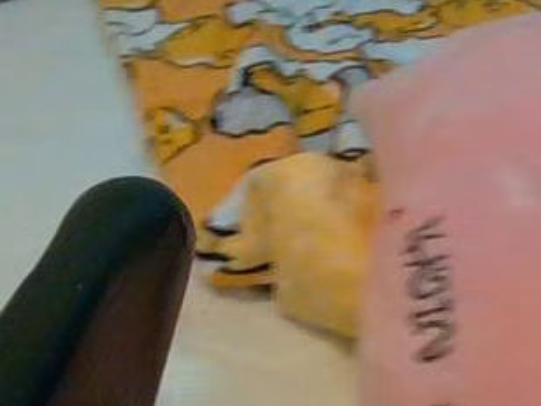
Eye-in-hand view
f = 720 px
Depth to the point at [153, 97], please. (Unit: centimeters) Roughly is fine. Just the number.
67

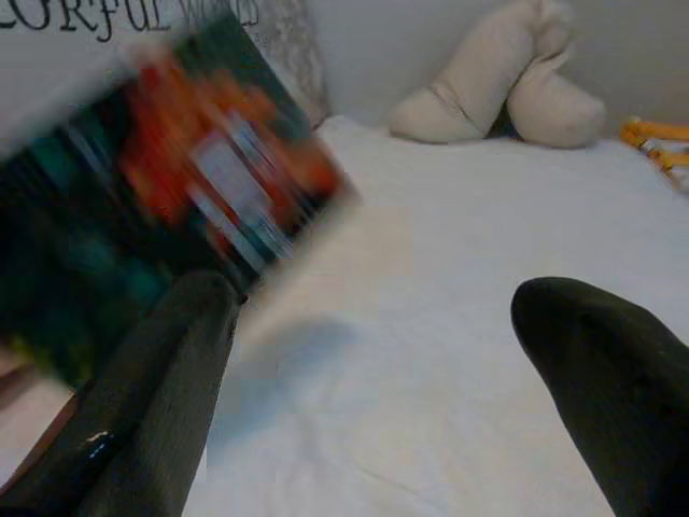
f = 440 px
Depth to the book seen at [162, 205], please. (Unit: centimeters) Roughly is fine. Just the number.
23

